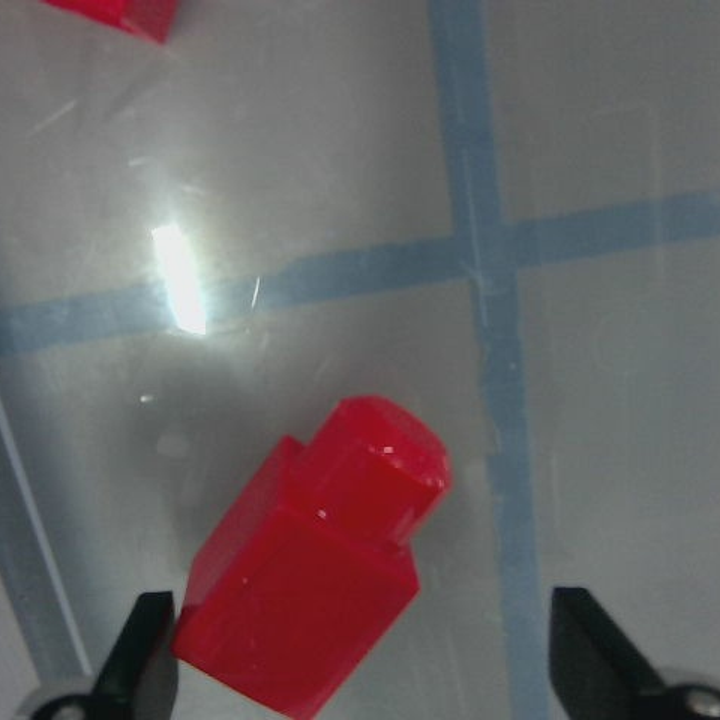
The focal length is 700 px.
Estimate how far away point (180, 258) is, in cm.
14.0
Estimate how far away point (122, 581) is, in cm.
16.3
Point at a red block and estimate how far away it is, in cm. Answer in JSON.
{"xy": [317, 585], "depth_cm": 12.5}
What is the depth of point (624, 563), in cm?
16.5
